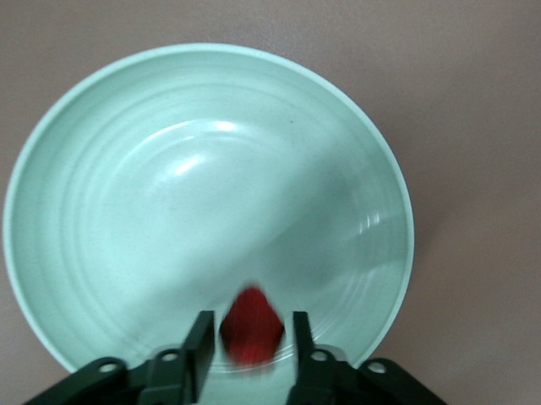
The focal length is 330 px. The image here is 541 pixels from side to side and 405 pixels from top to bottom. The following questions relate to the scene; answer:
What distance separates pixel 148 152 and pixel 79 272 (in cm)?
7.6

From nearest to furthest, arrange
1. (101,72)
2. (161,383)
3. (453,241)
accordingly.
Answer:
(161,383)
(101,72)
(453,241)

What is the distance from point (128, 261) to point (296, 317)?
9.7 centimetres

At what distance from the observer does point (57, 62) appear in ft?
0.534

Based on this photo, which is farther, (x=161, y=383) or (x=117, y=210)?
(x=117, y=210)

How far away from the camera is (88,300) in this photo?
178mm

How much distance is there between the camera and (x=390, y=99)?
0.174 m

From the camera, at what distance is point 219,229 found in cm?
18.0

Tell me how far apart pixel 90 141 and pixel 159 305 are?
0.096m

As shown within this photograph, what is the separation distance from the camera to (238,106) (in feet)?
0.536

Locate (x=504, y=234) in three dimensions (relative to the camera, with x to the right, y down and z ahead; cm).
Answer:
(13.8, 1.7, 19.3)

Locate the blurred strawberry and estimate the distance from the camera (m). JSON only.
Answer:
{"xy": [252, 328], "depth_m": 0.150}

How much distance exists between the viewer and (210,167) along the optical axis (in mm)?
173

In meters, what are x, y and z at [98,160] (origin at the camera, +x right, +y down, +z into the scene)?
(-0.089, -0.023, 0.165)

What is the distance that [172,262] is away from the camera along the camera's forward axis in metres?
0.182

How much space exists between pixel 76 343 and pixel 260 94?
16.4 cm

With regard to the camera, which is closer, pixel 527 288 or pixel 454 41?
pixel 454 41

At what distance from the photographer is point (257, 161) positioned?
0.173 metres
